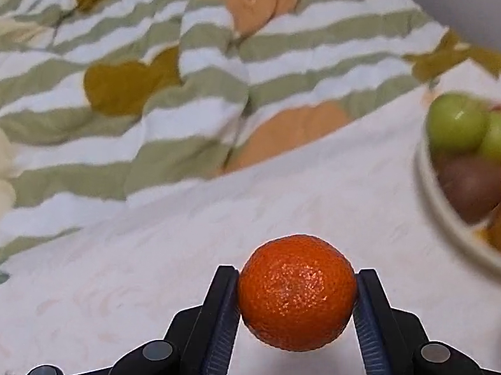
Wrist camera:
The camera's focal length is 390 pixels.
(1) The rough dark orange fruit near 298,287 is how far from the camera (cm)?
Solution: 10.3
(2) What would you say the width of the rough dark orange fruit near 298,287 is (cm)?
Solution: 3.3
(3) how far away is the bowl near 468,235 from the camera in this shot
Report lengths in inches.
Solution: 10.4
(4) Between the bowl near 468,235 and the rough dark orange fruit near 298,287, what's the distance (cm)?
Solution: 20.3
